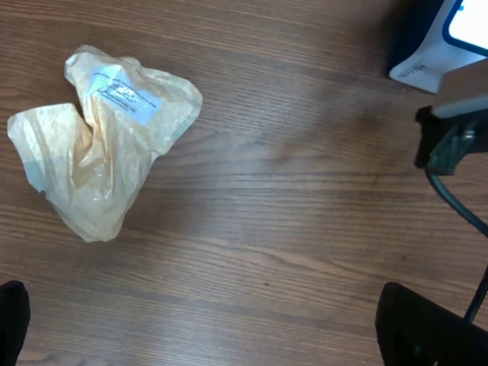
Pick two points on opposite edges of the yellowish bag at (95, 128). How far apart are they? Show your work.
Real size ≈ 15.8 cm
Edge pixels: (48, 198), (139, 64)
Size in the image = √((139 − 48)² + (198 − 64)²) = 162 px
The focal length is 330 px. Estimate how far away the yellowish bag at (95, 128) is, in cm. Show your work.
Distance from the camera = focal length × real size / size in the image = 330 × 15.8 / 162 = 32.2 cm
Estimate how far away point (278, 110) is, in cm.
37.3
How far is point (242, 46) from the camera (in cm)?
36.5
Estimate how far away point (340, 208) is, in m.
0.384
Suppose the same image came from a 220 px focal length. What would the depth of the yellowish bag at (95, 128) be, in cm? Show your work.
Distance from the camera = focal length × real size / size in the image = 220 × 15.8 / 162 = 21.5 cm
